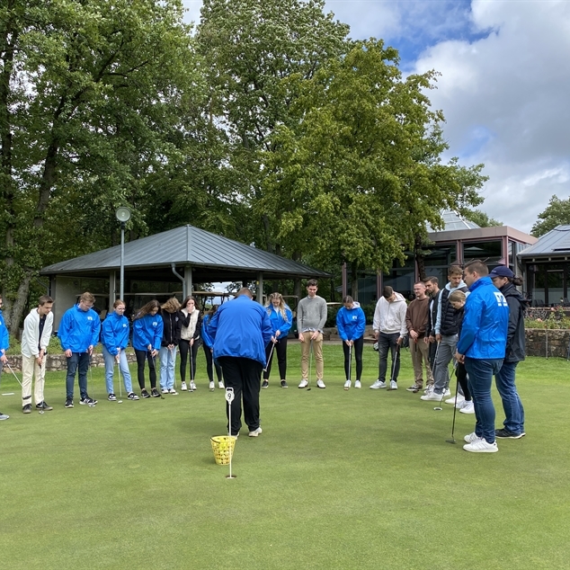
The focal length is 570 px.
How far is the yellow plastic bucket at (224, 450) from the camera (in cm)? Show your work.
Opposite edges: (223, 435), (223, 465)
Physical size ≈ 25.5 cm
Size in pixels = 465 − 435 = 30 px
Distance = focal length × physical size / size in pixels = 570 × 25.5 / 30 = 484.5 cm
